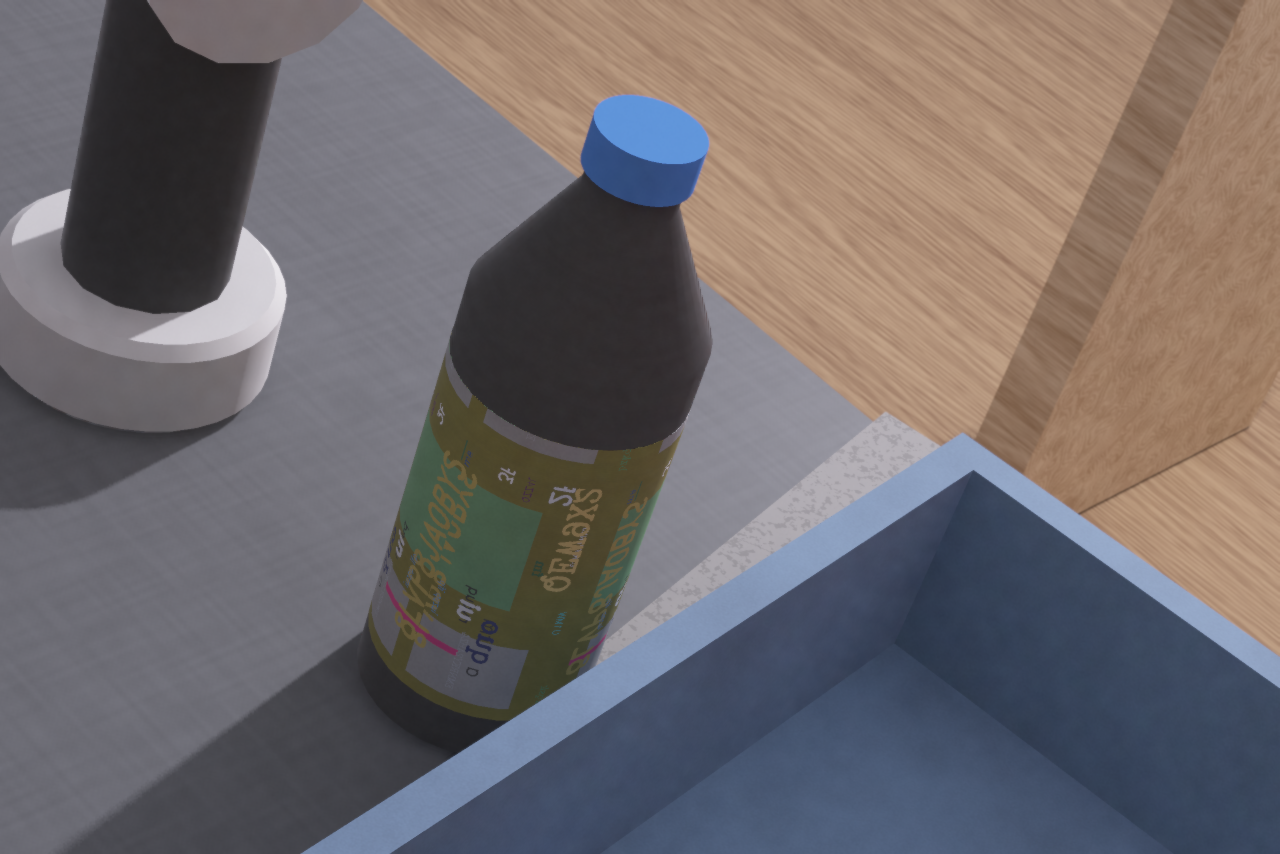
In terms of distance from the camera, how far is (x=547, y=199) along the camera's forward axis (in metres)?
1.02

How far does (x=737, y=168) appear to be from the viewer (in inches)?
99.52

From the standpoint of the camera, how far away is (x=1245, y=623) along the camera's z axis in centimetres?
220.5

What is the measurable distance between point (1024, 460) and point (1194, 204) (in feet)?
0.77

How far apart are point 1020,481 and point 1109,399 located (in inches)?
52.66

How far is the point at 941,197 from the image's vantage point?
2589mm

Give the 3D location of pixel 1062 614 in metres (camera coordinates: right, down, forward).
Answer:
(0.125, 0.055, 0.825)

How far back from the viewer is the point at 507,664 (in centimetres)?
76.3

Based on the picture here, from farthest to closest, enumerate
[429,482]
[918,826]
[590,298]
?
1. [918,826]
2. [429,482]
3. [590,298]

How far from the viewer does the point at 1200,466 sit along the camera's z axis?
2.36 meters

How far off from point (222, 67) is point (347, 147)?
0.708ft

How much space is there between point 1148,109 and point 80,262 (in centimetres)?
122.6

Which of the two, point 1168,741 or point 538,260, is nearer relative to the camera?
point 538,260

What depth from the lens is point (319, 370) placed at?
90.5 cm

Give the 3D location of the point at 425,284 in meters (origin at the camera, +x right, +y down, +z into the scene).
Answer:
(-0.074, -0.049, 0.959)

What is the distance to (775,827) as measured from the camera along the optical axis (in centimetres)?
79.1

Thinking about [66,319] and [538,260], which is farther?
[66,319]

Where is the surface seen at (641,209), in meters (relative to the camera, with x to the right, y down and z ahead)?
(0.000, -0.054, 0.696)

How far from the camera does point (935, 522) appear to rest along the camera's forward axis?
828mm

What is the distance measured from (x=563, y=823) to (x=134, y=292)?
227 millimetres

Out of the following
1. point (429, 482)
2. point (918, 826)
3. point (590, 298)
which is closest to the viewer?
point (590, 298)

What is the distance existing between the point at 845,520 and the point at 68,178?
318mm

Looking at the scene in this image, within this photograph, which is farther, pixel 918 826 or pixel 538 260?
pixel 918 826
